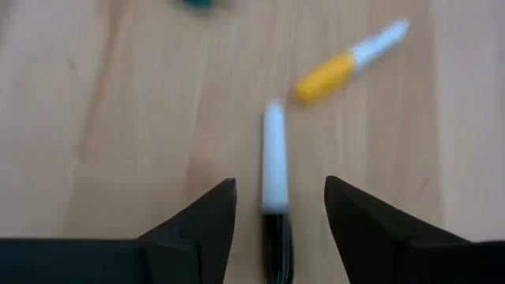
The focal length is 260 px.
How big is the gap between the gripper tips and the black cap seen at 277,246?
A: 3.0 cm
B: 5.9 cm
=> A
Do I correct left or right to get aligned with the yellow-capped marker seen at 346,65?
A: right
B: left
=> A
Vertically, in the tool's frame, how far is it from the tool tip's line to the yellow-capped marker seen at 346,65?
A: 4.6 cm down
B: 4.6 cm up
=> B
